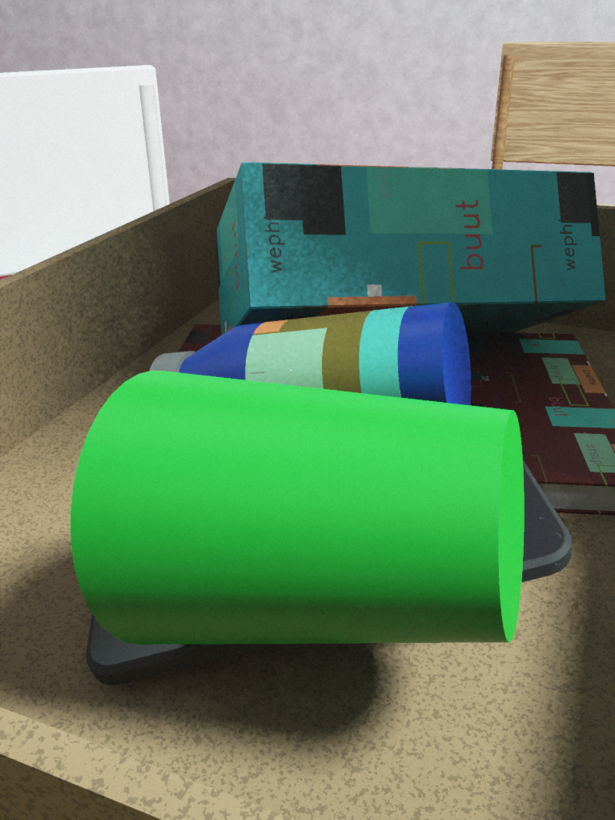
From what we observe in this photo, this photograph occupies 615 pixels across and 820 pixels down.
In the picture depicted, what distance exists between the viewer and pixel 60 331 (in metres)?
0.349

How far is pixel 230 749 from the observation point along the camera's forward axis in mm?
198

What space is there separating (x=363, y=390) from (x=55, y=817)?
0.525 feet

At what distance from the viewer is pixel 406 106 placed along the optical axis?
10.946ft

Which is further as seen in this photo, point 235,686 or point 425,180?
point 425,180

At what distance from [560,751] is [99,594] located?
0.129 metres

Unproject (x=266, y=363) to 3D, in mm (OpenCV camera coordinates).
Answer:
(-15, -17, 263)

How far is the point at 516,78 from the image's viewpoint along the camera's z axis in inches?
73.45

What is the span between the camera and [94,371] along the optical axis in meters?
0.379

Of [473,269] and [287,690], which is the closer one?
[287,690]

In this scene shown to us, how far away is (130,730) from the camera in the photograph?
20.3 cm

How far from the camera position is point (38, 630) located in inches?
9.28

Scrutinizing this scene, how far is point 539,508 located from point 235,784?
0.119 metres

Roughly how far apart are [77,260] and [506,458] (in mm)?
260

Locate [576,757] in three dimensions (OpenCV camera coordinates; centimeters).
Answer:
(7.2, 9.2, 19.4)

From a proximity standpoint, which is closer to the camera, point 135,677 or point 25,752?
point 25,752

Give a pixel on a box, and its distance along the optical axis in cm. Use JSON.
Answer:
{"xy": [407, 243], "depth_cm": 31.8}

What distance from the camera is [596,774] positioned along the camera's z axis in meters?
0.190
